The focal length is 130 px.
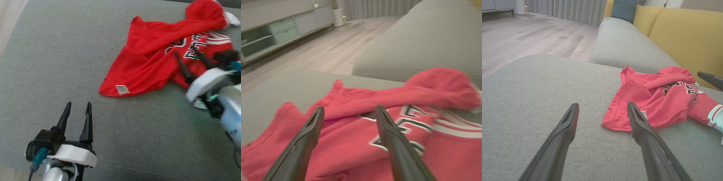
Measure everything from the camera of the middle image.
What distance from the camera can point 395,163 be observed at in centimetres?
6.5

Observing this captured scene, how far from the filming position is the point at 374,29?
7.923ft

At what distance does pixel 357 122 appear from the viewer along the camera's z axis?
6.34 inches

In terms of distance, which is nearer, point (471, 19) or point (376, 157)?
point (376, 157)

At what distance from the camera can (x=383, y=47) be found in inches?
22.02

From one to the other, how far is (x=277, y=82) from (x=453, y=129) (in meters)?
0.47

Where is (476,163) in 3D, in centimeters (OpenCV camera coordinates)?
(12.5, 8.0, 13.8)

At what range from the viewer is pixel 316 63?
1.47 meters

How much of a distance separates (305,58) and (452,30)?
160.7 cm

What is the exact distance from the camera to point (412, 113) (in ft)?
0.57

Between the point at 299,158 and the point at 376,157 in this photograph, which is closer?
the point at 299,158

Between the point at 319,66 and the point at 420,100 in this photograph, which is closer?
the point at 420,100

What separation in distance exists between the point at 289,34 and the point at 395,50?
2154mm

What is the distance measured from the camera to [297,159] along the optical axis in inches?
2.27

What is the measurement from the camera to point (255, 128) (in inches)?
9.06

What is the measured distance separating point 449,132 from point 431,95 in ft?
0.18

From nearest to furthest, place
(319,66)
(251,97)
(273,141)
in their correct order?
(273,141)
(251,97)
(319,66)

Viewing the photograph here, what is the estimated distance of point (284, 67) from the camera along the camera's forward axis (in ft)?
5.03

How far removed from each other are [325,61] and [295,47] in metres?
1.17

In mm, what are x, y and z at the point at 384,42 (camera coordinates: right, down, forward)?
(104, -218, 607)

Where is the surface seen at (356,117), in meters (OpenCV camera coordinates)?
(-0.008, 0.042, 0.194)

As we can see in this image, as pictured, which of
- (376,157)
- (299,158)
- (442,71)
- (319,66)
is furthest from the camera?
(319,66)

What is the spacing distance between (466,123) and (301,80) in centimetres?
40.0
